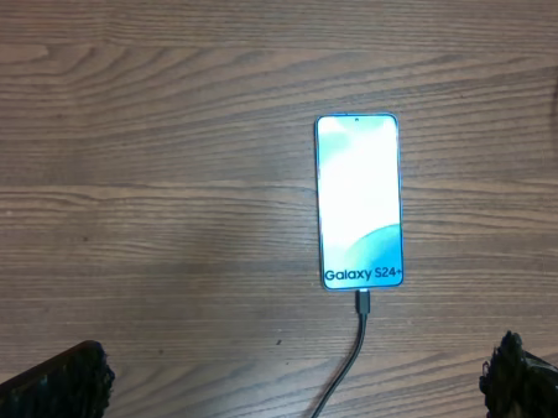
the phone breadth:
7.6 centimeters
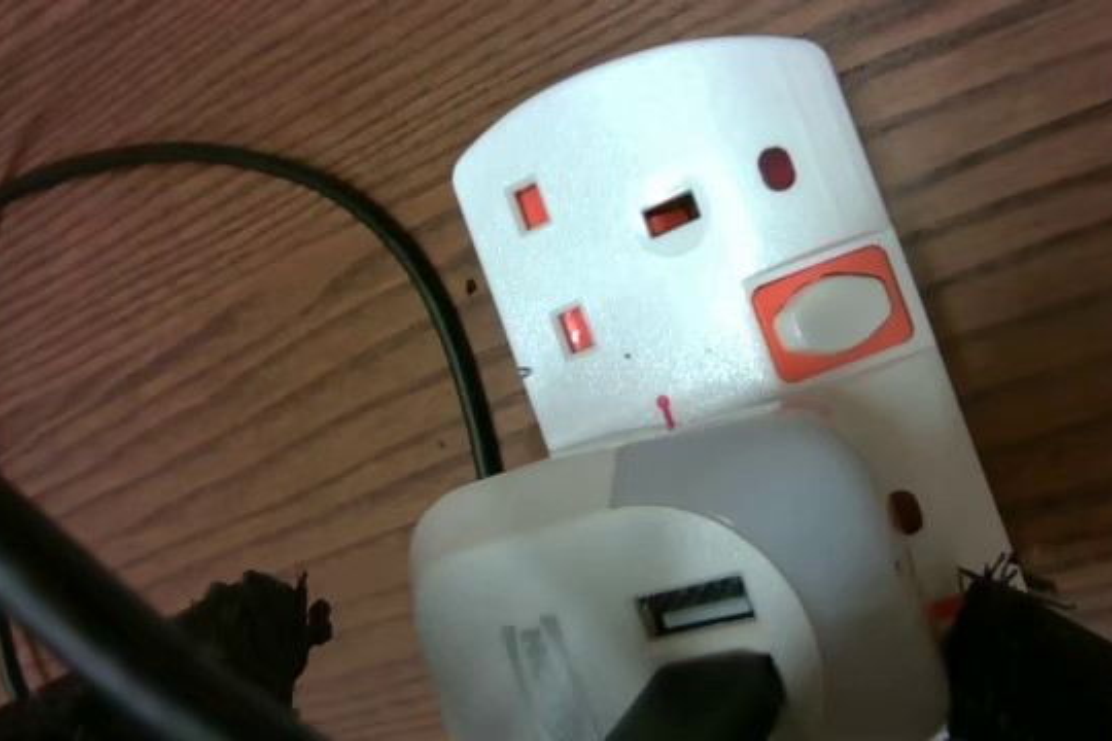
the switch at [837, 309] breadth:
1.1 centimeters
